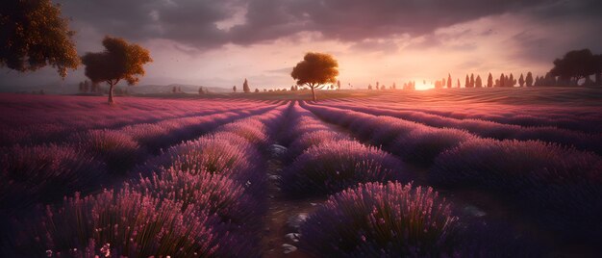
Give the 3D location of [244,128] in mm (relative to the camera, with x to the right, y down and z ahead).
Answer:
(-1570, -13, 7715)

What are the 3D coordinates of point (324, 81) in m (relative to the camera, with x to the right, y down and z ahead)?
(4.63, -9.35, 54.28)

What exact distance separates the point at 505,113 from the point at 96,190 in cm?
1713

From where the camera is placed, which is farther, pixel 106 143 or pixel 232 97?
pixel 232 97

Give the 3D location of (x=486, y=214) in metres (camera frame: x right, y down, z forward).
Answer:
(1.89, 0.87, 2.82)

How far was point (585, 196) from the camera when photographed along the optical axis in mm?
2297

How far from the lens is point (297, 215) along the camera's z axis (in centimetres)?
304

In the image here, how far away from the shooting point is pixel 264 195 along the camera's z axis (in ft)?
11.3

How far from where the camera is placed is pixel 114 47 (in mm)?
27938

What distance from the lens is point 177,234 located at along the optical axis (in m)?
1.49

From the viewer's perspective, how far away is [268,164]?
6.00 m

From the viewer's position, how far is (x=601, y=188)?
88.2 inches

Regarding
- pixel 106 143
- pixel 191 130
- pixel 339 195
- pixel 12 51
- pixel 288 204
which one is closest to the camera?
pixel 339 195

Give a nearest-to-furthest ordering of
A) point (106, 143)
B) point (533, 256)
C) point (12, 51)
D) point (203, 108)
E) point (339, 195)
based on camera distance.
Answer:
point (533, 256) → point (339, 195) → point (106, 143) → point (12, 51) → point (203, 108)

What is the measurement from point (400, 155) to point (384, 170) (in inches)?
103

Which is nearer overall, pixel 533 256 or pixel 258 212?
pixel 533 256

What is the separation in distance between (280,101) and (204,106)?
30.0 metres

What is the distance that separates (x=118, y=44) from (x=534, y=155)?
33.5 metres

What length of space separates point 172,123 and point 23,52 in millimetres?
9244

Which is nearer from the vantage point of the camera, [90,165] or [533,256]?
[533,256]

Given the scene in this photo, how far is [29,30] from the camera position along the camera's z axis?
1164cm

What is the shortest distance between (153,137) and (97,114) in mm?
10321

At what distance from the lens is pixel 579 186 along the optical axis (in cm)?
241
